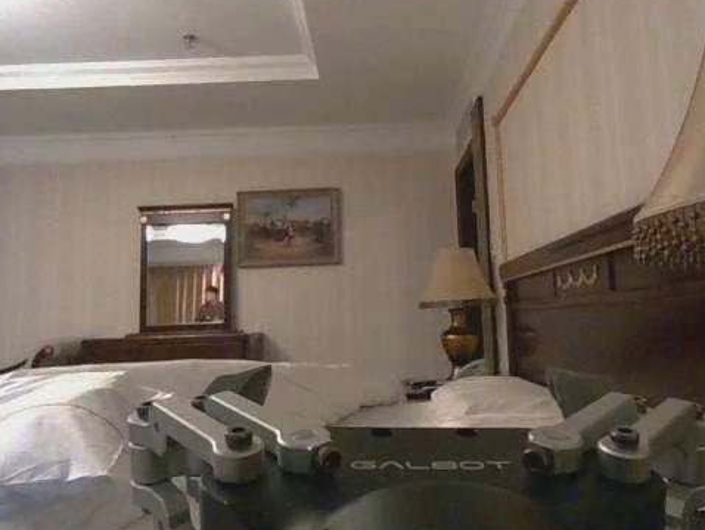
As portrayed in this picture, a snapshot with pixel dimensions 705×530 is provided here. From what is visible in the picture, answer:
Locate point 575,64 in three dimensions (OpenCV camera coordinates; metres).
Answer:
(0.710, -0.639, 1.771)

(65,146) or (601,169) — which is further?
(65,146)

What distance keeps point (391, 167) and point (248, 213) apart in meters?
1.15

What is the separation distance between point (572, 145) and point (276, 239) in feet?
9.51

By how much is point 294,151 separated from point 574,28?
115.49 inches

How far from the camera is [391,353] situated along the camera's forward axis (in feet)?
14.14

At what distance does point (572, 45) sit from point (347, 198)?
2.74 meters

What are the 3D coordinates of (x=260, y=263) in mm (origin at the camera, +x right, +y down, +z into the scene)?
(-690, -15, 4401)

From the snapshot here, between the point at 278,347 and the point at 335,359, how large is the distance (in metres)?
0.44

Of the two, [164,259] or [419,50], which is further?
[164,259]

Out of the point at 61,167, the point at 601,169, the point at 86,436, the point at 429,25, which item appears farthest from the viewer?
the point at 61,167

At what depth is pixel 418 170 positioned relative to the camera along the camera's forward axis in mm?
4428

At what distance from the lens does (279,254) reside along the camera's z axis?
4.40 meters

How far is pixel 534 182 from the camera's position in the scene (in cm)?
230.1

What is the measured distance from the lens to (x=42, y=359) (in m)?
3.71

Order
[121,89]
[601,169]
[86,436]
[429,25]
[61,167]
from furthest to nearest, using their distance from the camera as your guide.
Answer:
1. [61,167]
2. [121,89]
3. [429,25]
4. [601,169]
5. [86,436]

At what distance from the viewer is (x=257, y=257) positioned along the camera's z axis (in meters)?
4.41

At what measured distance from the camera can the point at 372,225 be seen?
4.40m

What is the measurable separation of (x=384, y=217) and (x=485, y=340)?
1452 millimetres

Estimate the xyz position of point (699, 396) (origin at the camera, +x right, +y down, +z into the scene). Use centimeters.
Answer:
(66.1, 25.0, 106.6)

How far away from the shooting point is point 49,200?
14.733 feet

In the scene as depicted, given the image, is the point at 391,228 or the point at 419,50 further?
the point at 391,228

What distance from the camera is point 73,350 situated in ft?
12.77
